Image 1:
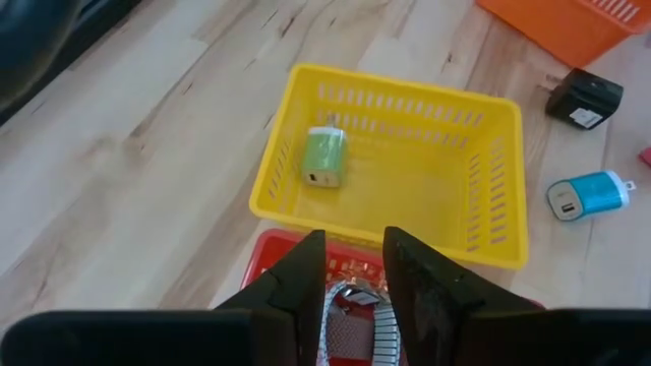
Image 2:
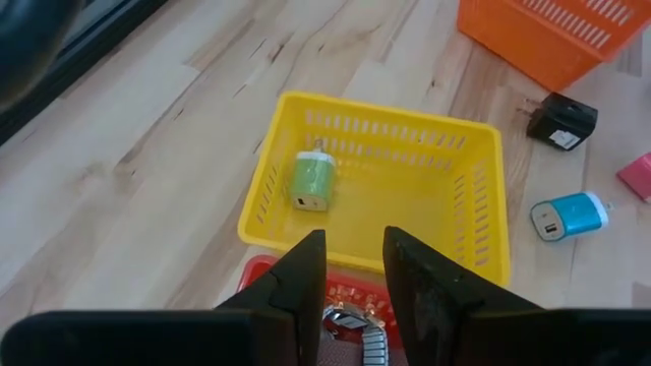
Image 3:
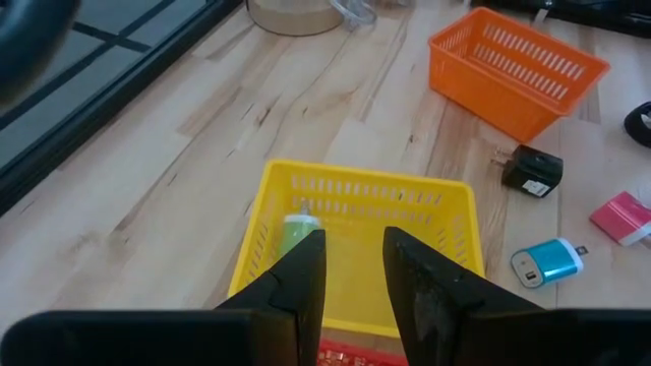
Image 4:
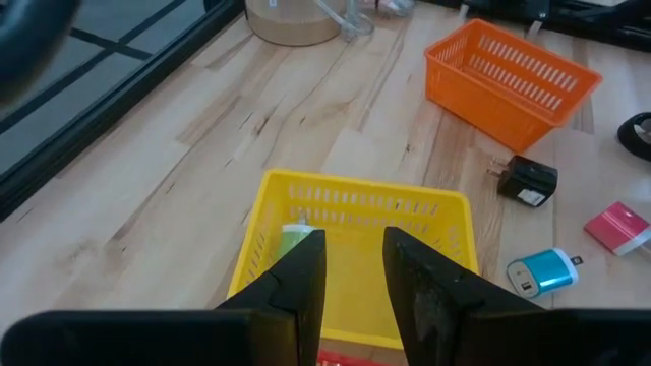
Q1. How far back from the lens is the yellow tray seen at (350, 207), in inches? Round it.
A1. Depth: 11 in.

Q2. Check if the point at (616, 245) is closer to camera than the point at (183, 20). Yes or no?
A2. Yes.

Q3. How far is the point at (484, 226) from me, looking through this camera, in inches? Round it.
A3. Around 12 in.

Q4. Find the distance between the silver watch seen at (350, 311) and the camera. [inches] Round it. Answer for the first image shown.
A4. It's roughly 8 in from the lens.

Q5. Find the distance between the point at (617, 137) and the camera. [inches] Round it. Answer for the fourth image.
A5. Looks like 14 in.

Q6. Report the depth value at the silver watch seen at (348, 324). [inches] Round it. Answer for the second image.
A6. It's roughly 8 in from the lens.

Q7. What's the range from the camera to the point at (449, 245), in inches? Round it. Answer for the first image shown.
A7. The camera is 9 in from the point at (449, 245).

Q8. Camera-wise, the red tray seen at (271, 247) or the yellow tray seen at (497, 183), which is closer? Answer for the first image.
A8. That's the red tray.

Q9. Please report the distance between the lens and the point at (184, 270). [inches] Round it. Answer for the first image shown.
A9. Its depth is about 9 in.

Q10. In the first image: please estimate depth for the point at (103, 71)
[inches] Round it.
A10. Depth: 11 in.

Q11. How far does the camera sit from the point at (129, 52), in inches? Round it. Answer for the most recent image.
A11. 74 in, roughly.

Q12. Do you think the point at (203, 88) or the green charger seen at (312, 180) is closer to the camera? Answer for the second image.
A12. The green charger seen at (312, 180) is closest.

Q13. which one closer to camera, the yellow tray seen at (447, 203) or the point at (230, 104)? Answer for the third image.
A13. That's the yellow tray seen at (447, 203).

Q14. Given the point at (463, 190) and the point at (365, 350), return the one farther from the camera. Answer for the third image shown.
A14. I'd go with the point at (463, 190).

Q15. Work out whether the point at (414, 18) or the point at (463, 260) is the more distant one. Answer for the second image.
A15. The point at (414, 18) is deeper.

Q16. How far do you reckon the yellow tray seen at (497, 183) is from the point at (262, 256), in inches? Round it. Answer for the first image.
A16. About 6 in.

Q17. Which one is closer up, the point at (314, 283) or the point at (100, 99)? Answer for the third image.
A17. The point at (314, 283) is closer to the camera.

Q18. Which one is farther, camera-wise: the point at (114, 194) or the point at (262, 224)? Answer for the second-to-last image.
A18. Farther: the point at (114, 194)

